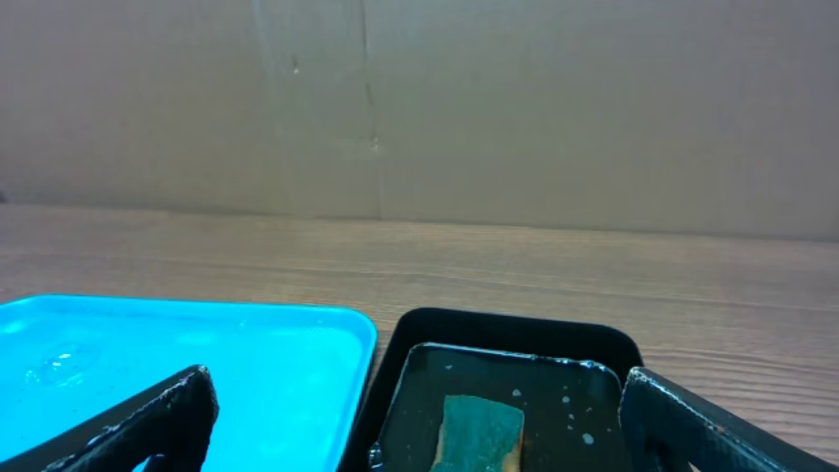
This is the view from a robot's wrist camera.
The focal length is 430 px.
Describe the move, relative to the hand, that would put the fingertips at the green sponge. 1.5 inches to the right, 6.0 inches down and 4.5 inches forward
